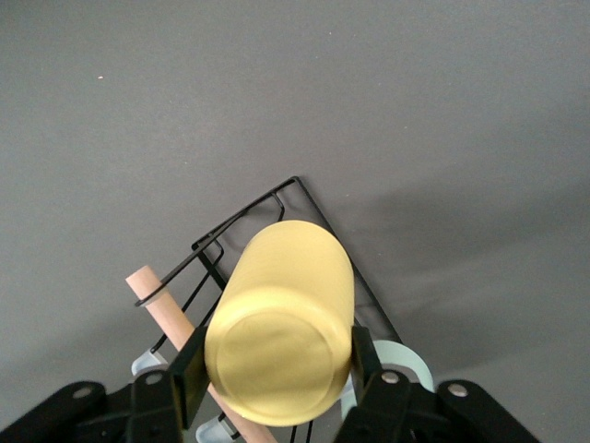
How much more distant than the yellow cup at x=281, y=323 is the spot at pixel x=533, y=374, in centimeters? Roughly 22.9 centimeters farther from the camera.
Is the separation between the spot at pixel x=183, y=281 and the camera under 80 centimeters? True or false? true
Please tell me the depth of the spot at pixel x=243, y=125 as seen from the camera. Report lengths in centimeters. Around 33.1 centimeters.
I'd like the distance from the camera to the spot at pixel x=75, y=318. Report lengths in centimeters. 42.0 centimeters.
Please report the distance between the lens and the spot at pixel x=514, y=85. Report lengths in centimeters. Maybe 29.2 centimeters.
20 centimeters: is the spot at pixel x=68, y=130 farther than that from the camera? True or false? true
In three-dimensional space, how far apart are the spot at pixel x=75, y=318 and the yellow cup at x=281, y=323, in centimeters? About 39.5 centimeters.
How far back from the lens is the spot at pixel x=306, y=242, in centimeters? Close to 18.3 centimeters.
